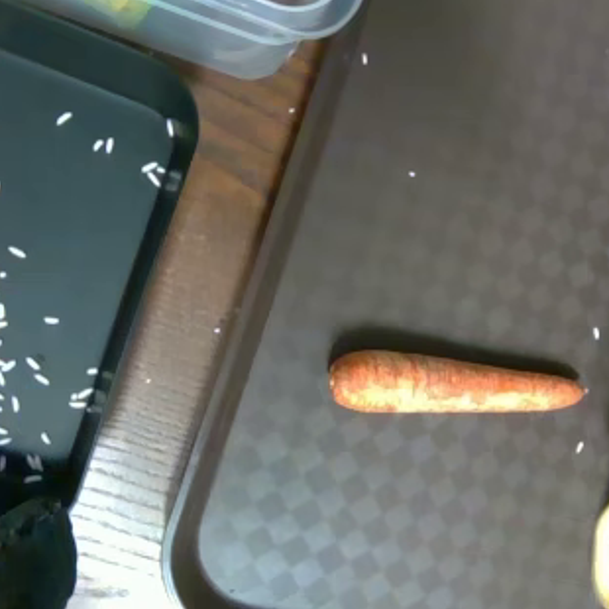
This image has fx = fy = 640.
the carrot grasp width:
2.3 cm
